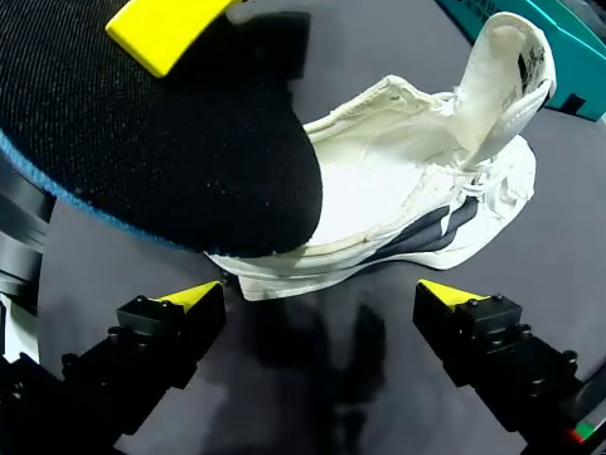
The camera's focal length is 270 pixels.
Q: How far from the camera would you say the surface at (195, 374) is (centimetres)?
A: 17.7cm.
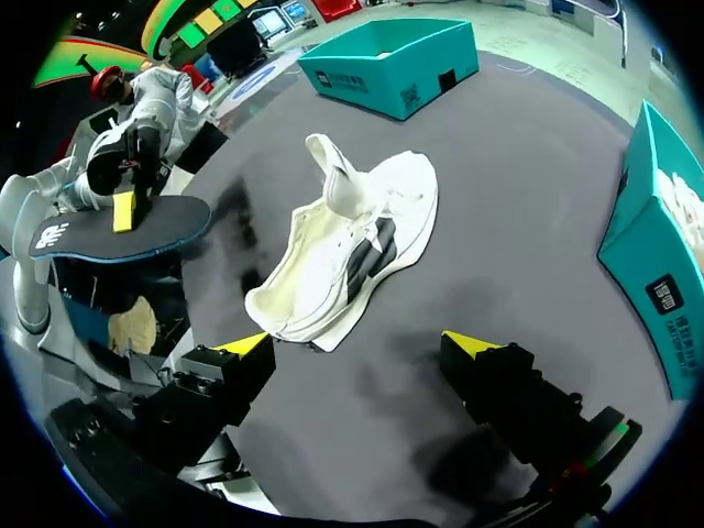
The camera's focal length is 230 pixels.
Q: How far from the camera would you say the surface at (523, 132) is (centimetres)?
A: 28.3cm.
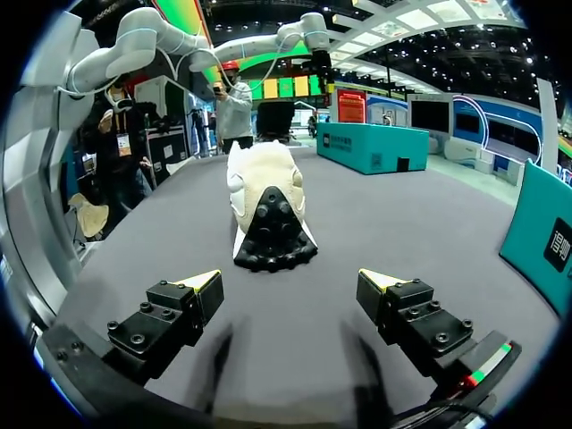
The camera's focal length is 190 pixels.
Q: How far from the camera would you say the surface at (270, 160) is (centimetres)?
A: 16.5cm.
